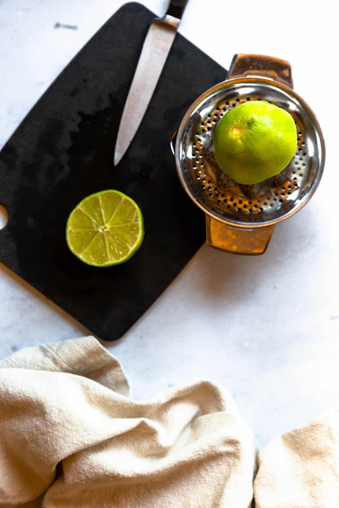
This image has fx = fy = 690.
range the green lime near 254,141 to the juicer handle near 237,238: 0.085 m
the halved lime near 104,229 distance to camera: 0.487 m
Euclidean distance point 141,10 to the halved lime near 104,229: 0.164 m
